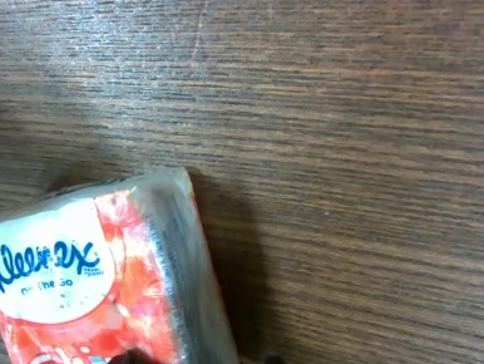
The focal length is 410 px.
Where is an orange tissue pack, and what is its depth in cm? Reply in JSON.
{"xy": [89, 259], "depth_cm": 8.8}
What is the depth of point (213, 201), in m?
0.10
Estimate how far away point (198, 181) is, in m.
0.10
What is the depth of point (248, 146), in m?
0.09
